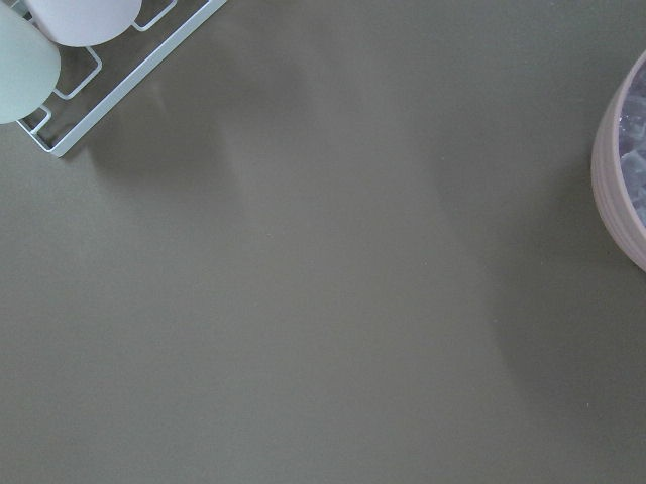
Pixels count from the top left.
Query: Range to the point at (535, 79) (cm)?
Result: The depth is 39.0cm.
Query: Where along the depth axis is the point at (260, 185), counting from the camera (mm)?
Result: I'd estimate 392mm.
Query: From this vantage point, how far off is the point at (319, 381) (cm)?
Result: I'd say 36.9cm.
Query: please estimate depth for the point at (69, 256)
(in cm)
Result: Somewhere near 39.3cm.
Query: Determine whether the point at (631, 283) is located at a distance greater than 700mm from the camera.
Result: nope
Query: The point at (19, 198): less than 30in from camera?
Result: yep
